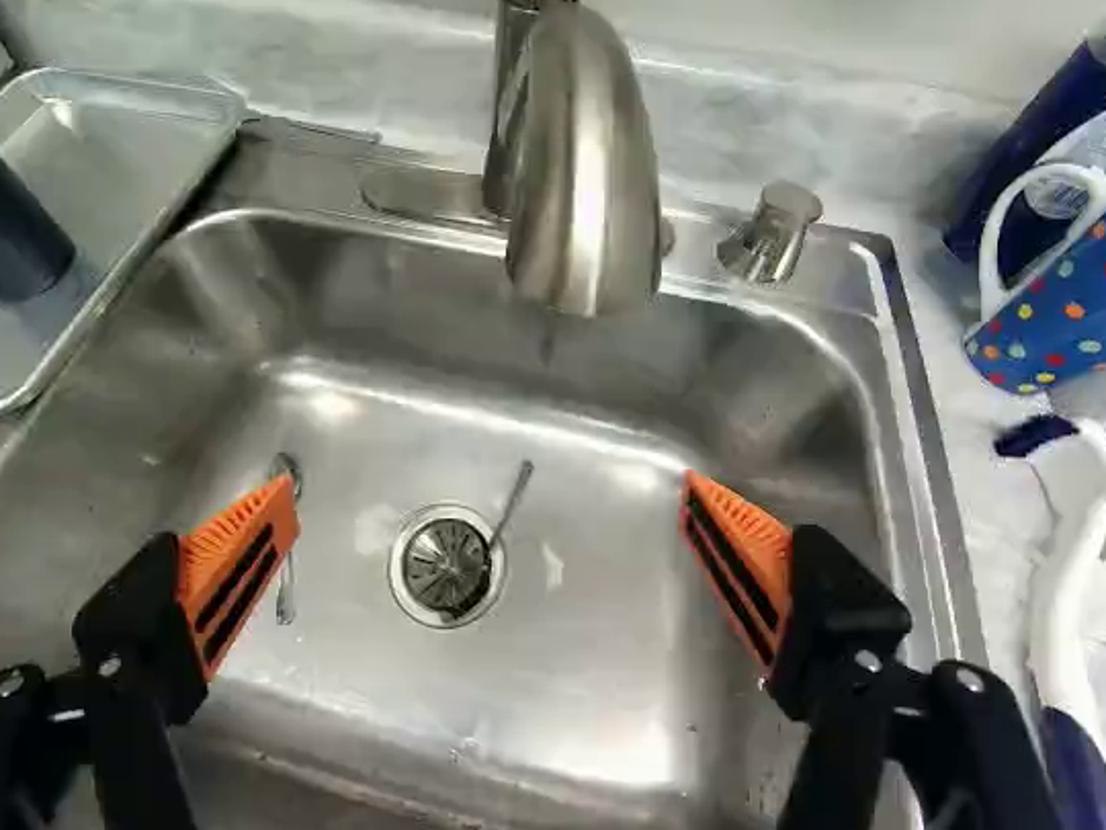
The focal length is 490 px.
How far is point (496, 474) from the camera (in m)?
0.515
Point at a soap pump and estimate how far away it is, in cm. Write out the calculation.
Pixel: (773, 232)
Edge pixels: (752, 218), (800, 256)
Apparent size = √((800 - 752)² + (256 - 218)²) = 61 px
Actual size ≈ 4.4 cm
Depth = focal length × actual size / apparent size = 490 × 4.4 / 61 = 35.3 cm
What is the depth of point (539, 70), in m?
0.167
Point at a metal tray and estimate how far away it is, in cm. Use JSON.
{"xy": [119, 132], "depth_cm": 44.7}
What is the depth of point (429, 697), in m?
0.423
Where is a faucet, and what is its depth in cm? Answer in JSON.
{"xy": [586, 171], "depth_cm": 14.9}
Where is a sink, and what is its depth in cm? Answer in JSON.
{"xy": [386, 685], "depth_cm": 42.7}
